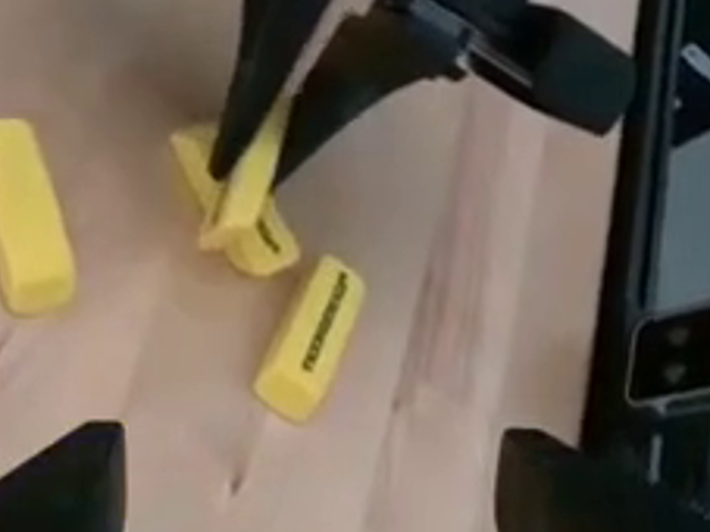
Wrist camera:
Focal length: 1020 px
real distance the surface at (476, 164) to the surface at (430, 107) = 3 cm
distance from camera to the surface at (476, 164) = 45 cm
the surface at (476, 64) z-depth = 34 cm
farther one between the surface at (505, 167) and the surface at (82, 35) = the surface at (505, 167)
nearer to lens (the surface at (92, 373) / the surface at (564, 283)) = the surface at (92, 373)
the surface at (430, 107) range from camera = 45 cm
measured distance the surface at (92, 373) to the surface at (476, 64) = 16 cm
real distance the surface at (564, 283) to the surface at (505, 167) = 6 cm
